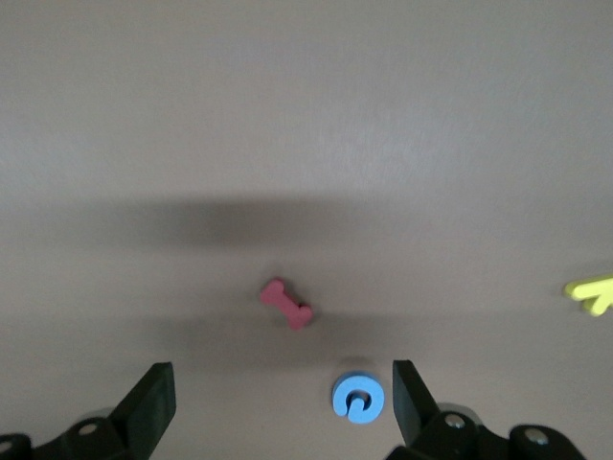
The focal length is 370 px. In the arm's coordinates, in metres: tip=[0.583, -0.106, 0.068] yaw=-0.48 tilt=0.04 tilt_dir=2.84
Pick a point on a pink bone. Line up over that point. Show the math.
Pink bone: at (286, 305)
Going straight down, the gripper lands at: (293, 316)
Error right in the image: about -0.004 m
Error up in the image: about 0.008 m
Image right, in the arm's axes = (cos(yaw), sin(yaw)) = (cos(-0.48), sin(-0.48)) = (0.887, -0.462)
Image up, in the arm's axes = (-sin(yaw), cos(yaw)) = (0.462, 0.887)
Move = error right * image right + error up * image up = -0.004 * (0.887, -0.462) + 0.008 * (0.462, 0.887) = (0.000, 0.009) m
Target = tip + move = (0.583, -0.106) + (0.000, 0.009) = (0.583, -0.097) m
Length of the move = sqrt(0.000^2 + 0.009^2) = 0.009 m
Lined up before the move (within 0.02 m)? 0.009 < 0.02, so yes
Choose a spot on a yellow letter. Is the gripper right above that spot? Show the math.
Yellow letter: at (594, 292)
Going straight down, the gripper lands at: (293, 316)
Error right in the image: about 0.181 m
Error up in the image: about 0.013 m
Image right, in the arm's axes = (cos(yaw), sin(yaw)) = (cos(-0.48), sin(-0.48)) = (0.887, -0.462)
Image up, in the arm's axes = (-sin(yaw), cos(yaw)) = (0.462, 0.887)
Move = error right * image right + error up * image up = 0.181 * (0.887, -0.462) + 0.013 * (0.462, 0.887) = (0.167, -0.072) m
Target = tip + move = (0.583, -0.106) + (0.167, -0.072) = (0.750, -0.178) m
Length of the move = sqrt(0.167^2 + (-0.072)^2) = 0.182 m
Lined up (within 0.02 m)? 0.182 >= 0.02, so no
